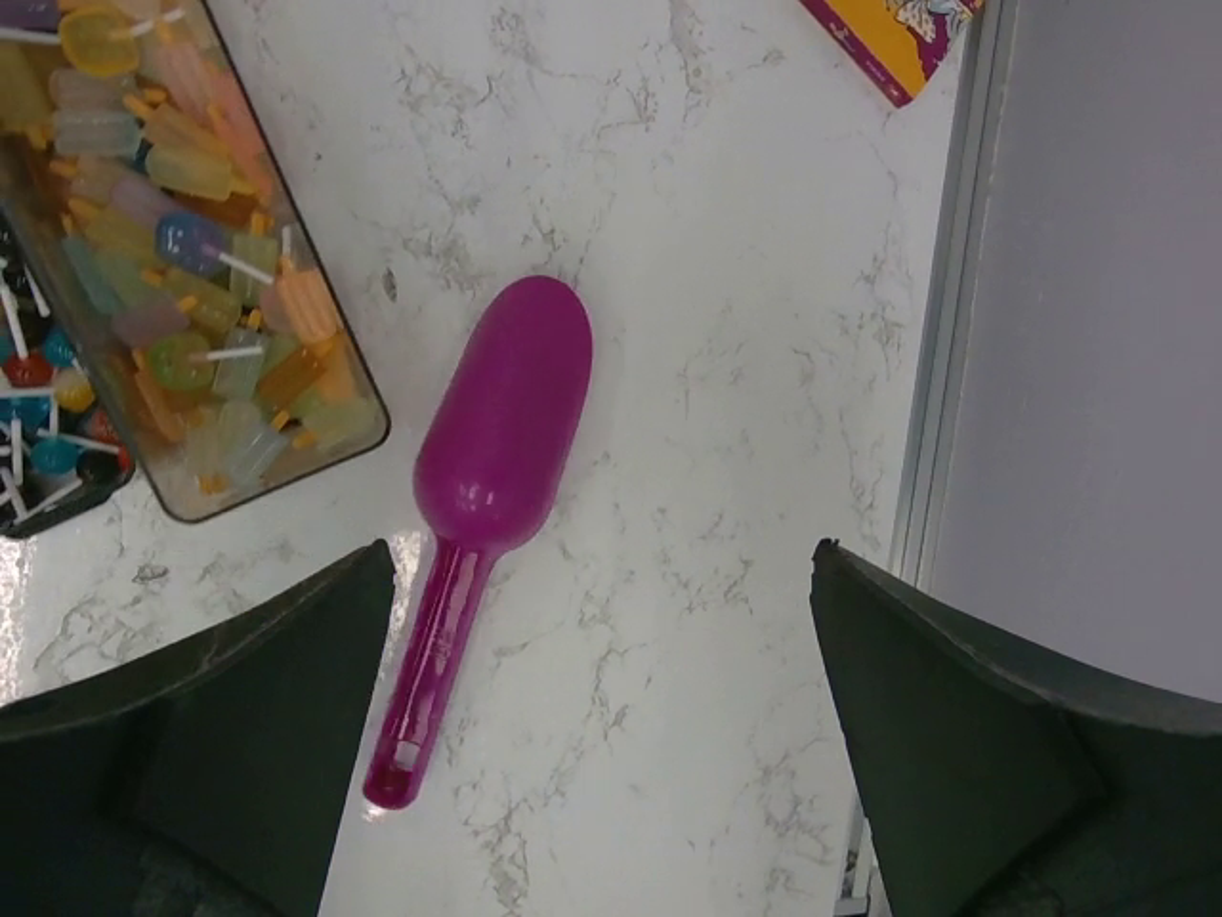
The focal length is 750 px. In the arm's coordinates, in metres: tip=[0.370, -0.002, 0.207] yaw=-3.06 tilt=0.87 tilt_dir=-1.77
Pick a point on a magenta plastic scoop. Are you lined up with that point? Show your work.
Magenta plastic scoop: at (493, 453)
Where the gripper would land if it went straight down: (488, 503)
Offset right in the image ≈ 0.003 m
Offset up in the image ≈ 0.019 m
Image right, in the arm's axes = (cos(yaw), sin(yaw)) = (cos(-3.06), sin(-3.06)) = (-0.997, -0.082)
Image up, in the arm's axes = (-sin(yaw), cos(yaw)) = (0.082, -0.997)
Move = offset right × image right + offset up × image up = 0.003 × (-0.997, -0.082) + 0.019 × (0.082, -0.997) = (-0.001, -0.019) m
New position = tip + move = (0.370, -0.002) + (-0.001, -0.019) = (0.369, -0.021) m
Length of the move = √((-0.001)² + (-0.019)²) = 0.019 m
Lined up (within 0.02 m)? 0.019 < 0.02, so yes
